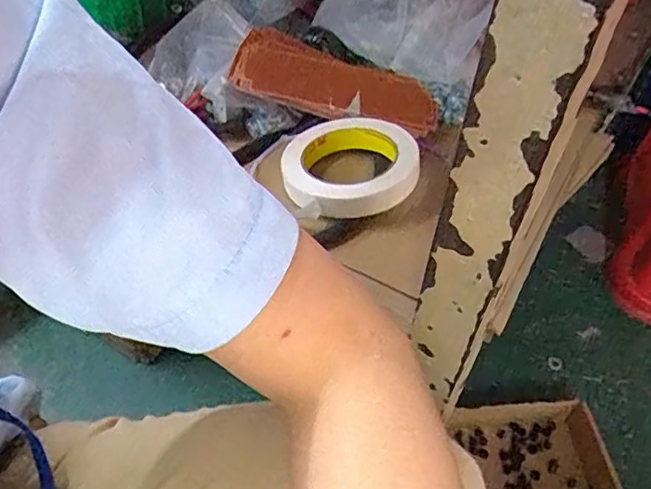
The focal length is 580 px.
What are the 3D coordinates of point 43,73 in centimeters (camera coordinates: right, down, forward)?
(-8.9, -5.4, 18.4)

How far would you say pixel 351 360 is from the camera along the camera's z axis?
24.0 centimetres

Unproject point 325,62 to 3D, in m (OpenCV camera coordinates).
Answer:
(0.000, -0.176, 0.564)

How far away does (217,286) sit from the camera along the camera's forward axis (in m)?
0.220

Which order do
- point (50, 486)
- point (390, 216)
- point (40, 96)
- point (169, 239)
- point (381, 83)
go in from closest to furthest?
point (40, 96) < point (169, 239) < point (50, 486) < point (390, 216) < point (381, 83)

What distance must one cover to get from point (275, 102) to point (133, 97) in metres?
0.334

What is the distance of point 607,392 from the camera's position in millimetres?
815

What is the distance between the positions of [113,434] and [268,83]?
1.027 ft

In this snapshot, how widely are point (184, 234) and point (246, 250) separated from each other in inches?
1.01

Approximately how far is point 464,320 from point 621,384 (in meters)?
0.591

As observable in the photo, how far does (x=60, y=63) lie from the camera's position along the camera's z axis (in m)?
0.187

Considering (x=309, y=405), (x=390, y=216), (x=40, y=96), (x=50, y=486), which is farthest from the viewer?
(x=390, y=216)

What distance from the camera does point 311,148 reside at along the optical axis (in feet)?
1.680

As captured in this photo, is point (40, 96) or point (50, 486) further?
point (50, 486)

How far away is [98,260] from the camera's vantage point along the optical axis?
21.3cm

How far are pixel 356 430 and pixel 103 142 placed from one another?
0.463 feet

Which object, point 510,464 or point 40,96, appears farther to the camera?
point 510,464

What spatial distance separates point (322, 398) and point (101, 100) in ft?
0.451

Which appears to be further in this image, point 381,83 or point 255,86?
point 381,83

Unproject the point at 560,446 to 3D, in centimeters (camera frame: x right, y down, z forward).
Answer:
(29.4, 25.2, 72.9)

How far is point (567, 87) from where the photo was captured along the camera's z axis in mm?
224

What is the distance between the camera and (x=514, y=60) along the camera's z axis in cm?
23.7

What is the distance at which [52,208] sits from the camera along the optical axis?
19.7 centimetres
